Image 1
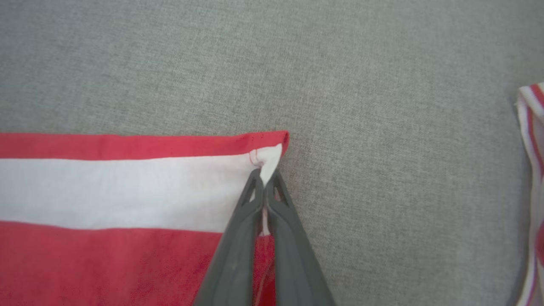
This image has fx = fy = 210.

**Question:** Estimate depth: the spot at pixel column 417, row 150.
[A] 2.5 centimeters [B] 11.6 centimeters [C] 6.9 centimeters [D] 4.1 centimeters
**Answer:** B

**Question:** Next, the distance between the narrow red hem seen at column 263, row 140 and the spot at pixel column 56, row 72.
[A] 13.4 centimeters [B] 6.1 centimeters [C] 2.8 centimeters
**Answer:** A

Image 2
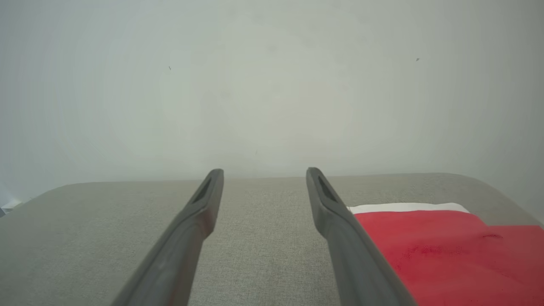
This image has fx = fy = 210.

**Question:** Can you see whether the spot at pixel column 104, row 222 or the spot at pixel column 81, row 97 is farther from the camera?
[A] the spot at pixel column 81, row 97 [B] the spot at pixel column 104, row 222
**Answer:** A

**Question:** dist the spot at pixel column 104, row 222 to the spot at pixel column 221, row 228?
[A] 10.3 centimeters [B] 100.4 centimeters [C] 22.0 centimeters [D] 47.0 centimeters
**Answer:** C

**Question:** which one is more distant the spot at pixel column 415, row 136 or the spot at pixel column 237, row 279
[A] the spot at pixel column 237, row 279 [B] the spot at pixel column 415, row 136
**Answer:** B

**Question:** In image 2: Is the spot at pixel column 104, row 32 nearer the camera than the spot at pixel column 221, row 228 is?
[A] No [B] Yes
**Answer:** A

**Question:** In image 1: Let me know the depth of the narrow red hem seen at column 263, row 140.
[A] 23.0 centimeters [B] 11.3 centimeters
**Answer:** B

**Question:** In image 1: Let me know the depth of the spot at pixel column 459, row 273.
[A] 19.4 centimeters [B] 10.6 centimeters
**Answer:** B

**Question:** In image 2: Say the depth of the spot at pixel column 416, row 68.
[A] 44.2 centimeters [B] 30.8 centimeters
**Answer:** A

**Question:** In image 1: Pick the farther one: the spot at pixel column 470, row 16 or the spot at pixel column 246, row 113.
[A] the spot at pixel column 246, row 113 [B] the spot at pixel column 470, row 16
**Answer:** B

